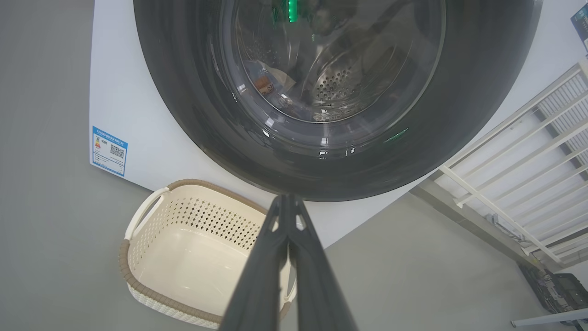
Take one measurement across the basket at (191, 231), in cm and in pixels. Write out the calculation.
True size ≈ 21.8 cm
Edge pixels: (158, 310), (212, 184)
Size in pixels = √((212 - 158)² + (310 - 184)²) = 137 px
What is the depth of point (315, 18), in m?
0.296
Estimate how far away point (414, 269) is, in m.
0.854
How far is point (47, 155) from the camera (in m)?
0.441
